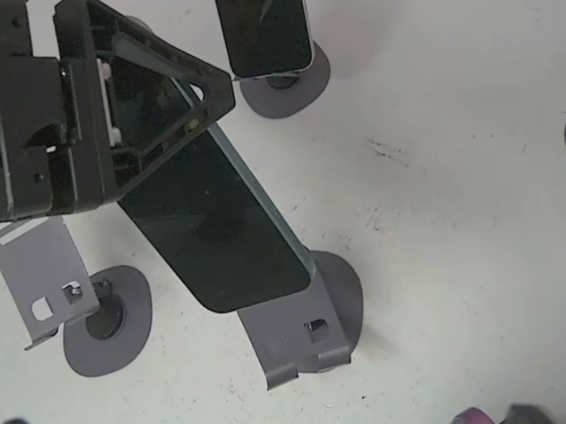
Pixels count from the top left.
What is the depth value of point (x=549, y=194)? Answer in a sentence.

It's roughly 16.1 in from the lens.

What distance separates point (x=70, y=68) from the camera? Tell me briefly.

Maybe 7.0 in.

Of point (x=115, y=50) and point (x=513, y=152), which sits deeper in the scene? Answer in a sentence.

Point (x=513, y=152) sits farther back.

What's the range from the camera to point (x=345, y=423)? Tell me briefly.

Looks like 15.6 in.

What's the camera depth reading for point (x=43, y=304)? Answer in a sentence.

I'd say 16.5 in.

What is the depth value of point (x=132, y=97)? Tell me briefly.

Roughly 8.6 in from the viewpoint.

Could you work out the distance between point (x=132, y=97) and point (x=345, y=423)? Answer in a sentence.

They're about 10.4 in apart.

